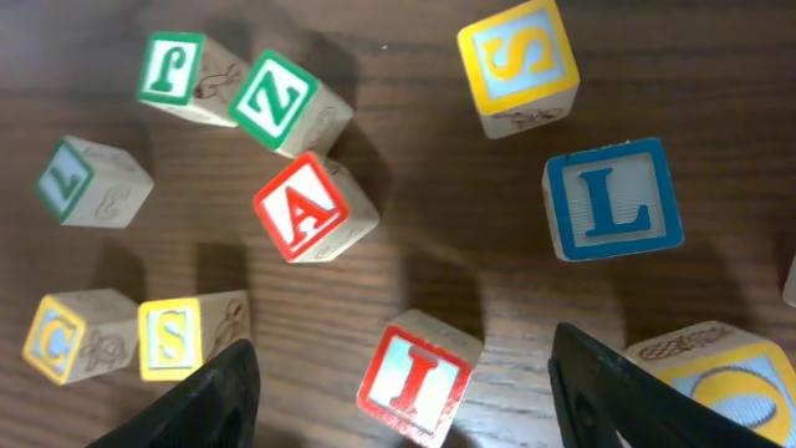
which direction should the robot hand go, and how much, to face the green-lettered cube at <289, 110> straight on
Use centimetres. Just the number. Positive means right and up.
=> -3.8, +4.8
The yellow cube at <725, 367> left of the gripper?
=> no
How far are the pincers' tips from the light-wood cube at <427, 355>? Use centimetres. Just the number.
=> 3.0
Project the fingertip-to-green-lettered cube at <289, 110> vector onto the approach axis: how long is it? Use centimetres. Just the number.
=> 7.6
